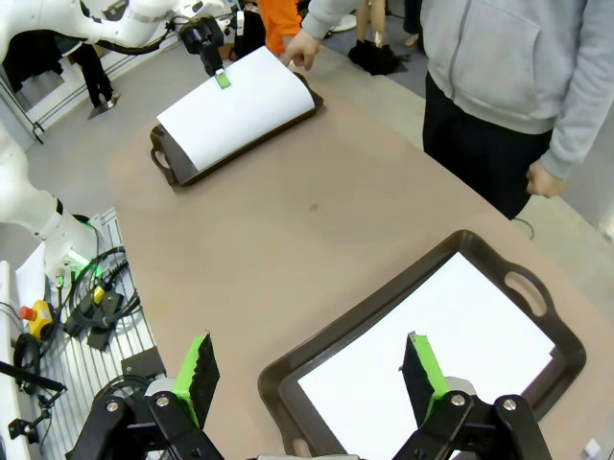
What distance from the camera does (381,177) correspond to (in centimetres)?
61.5

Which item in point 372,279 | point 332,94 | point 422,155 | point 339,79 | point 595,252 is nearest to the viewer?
point 372,279

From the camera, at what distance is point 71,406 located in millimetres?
616

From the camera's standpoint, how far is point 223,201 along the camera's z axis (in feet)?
2.165

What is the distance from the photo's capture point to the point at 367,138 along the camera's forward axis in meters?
0.679

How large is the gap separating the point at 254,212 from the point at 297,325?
0.235m

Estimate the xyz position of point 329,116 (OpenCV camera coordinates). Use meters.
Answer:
(0.048, -0.274, 0.741)

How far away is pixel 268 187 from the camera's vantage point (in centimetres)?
65.7

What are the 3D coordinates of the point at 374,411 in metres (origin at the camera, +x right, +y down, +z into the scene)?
(0.086, 0.223, 0.404)

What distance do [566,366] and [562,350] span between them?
0.082 ft

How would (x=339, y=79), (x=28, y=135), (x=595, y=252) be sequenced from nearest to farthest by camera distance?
(x=595, y=252)
(x=339, y=79)
(x=28, y=135)

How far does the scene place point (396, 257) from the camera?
52.4cm

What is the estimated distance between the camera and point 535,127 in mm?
557

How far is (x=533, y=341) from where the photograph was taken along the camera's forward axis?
400mm

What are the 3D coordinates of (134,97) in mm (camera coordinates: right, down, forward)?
(-1700, -1394, 2906)

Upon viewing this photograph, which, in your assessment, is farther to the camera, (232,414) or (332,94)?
(332,94)

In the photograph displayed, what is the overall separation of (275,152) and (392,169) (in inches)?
9.65

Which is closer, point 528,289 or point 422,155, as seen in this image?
point 528,289

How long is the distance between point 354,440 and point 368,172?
0.454 metres

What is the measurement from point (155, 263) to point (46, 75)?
3.953 metres

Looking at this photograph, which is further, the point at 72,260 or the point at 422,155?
the point at 72,260

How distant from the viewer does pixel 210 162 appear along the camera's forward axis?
711mm

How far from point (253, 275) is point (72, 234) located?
1.858 ft
